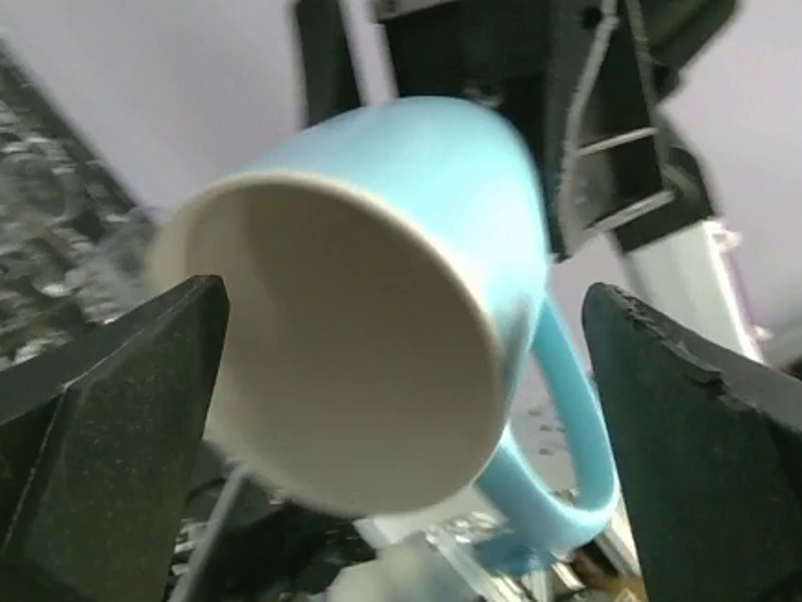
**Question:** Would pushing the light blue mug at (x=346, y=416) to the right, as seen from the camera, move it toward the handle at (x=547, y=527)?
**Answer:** yes

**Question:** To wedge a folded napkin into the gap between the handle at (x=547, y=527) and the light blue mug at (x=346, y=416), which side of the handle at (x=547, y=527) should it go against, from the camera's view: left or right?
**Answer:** left

